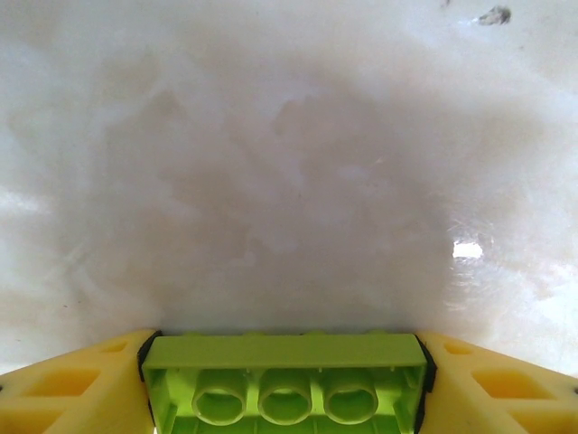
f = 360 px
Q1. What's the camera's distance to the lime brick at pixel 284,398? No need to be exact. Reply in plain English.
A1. It's roughly 0.08 meters from the lens.

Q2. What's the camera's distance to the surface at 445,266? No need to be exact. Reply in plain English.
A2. It's roughly 0.08 meters from the lens.

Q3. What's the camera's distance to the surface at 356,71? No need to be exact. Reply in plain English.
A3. It's roughly 0.07 meters from the lens.

